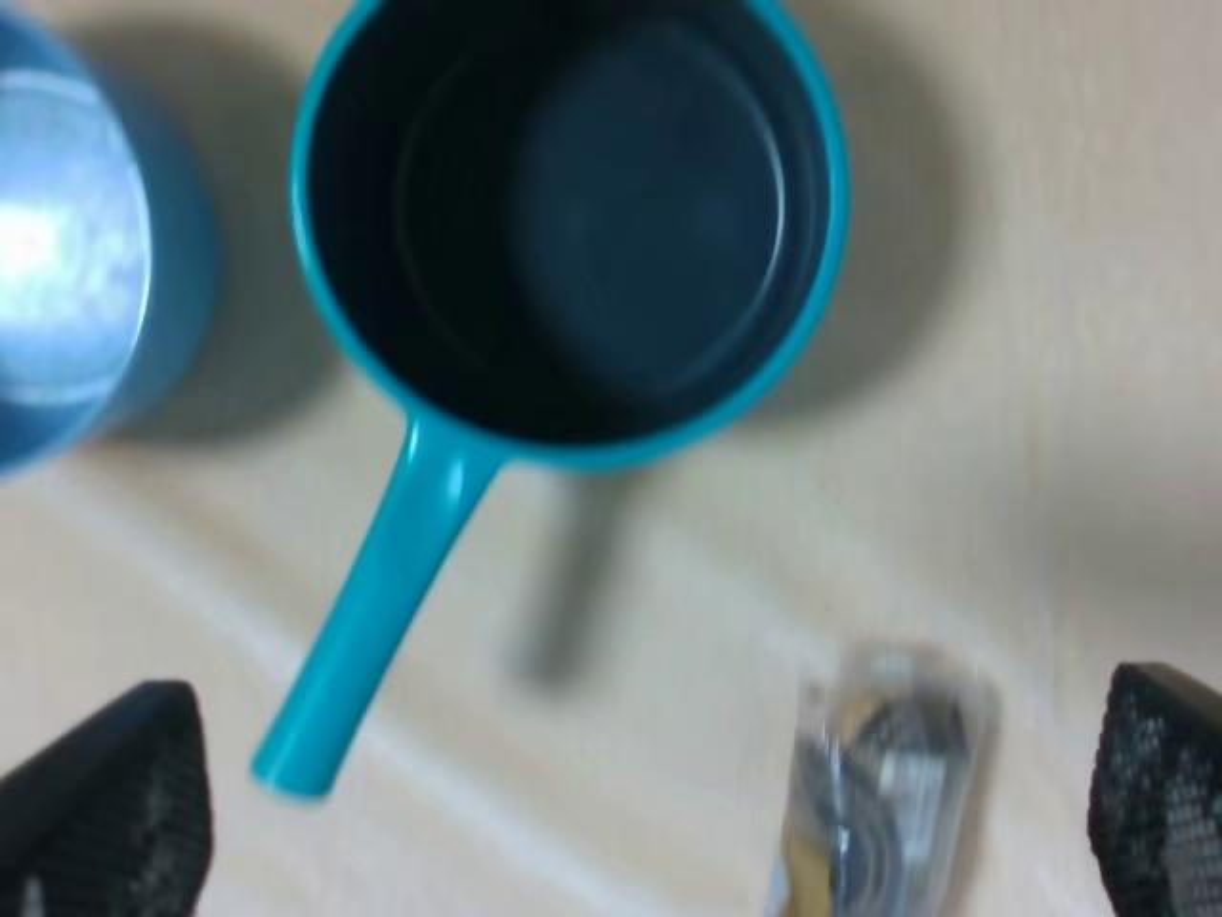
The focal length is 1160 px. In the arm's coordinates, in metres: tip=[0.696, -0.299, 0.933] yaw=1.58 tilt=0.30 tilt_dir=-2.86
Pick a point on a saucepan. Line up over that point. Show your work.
Saucepan: pixel (575, 213)
Spot straight below the gripper: (661, 498)
Offset right in the picture ≈ -0.022 m
Offset up in the picture ≈ 0.073 m
Picture right, in the arm's axes = (cos(yaw), sin(yaw)) = (cos(1.58), sin(1.58)) = (-0.009, 1.000)
Picture up, in the arm's axes = (-sin(yaw), cos(yaw)) = (-1.000, -0.009)
Move = offset right * picture right + offset up * picture up = -0.022 * (-0.009, 1.000) + 0.073 * (-1.000, -0.009) = (-0.073, -0.023) m
Goal = tip + move = (0.696, -0.299) + (-0.073, -0.023) = (0.623, -0.322) m
Length of the move = sqrt((-0.073)^2 + (-0.023)^2) = 0.077 m
Lined up before moving (within 0.02 m)? 0.077 >= 0.02, so no
